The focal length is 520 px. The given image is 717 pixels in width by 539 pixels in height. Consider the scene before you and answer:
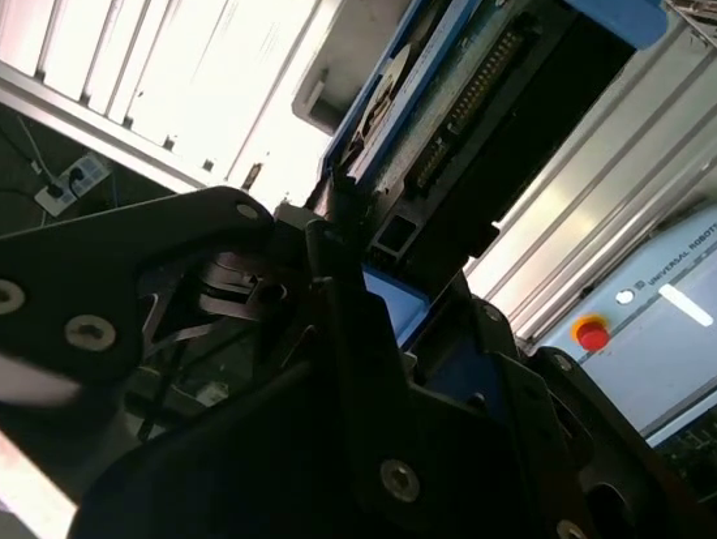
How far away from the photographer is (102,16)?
1.365 feet

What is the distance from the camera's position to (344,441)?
67mm

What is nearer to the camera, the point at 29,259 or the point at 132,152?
the point at 29,259

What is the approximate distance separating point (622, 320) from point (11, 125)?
1.460 metres

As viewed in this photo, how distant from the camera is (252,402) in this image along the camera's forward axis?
7.3 centimetres

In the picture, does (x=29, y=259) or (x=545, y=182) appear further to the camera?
(x=545, y=182)

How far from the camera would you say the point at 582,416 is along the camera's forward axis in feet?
0.358

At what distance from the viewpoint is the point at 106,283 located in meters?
0.074

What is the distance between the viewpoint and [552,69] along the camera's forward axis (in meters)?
0.101

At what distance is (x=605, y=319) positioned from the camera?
0.536 metres

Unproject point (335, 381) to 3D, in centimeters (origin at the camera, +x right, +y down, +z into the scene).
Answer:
(-0.3, 1.6, 7.6)

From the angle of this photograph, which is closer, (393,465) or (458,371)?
(393,465)

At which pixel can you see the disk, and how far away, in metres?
(484, 93), 0.108 metres

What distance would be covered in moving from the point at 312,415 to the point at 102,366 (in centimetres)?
3.0

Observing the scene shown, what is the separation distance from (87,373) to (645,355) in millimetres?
615

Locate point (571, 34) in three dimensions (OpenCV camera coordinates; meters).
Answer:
(0.041, -0.045, 0.098)

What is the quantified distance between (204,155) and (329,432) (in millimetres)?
451

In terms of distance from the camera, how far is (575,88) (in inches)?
4.03
